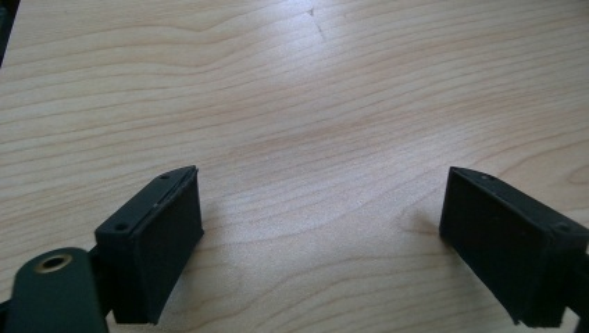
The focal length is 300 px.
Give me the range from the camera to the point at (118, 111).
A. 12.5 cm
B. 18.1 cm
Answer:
A
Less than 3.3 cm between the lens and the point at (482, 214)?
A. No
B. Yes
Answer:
A
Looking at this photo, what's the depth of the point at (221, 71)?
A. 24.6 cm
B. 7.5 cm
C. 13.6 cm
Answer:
C
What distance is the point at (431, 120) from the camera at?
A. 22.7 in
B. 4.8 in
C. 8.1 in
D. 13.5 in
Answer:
B
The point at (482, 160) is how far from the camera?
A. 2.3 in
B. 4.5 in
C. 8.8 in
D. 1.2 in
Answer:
B
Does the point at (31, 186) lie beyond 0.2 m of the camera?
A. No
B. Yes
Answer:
A
